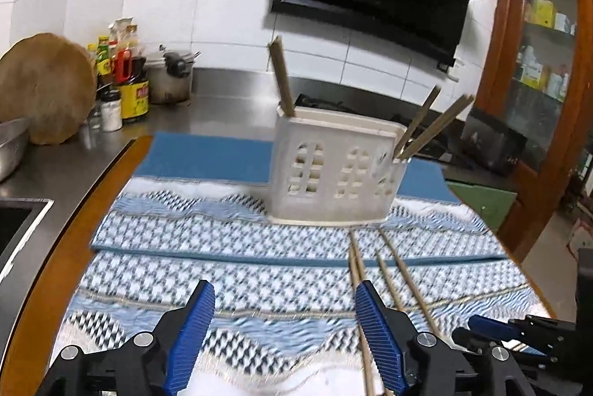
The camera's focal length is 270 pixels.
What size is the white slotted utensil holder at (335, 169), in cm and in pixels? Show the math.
Physical size ~ 16.0 cm
Edge pixels: (331, 225), (346, 113)
Size in the image = sqrt((346 - 331)**2 + (225 - 113)**2) = 113 px
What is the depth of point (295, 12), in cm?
83.5
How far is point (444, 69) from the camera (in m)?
1.07
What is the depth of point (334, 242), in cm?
35.1
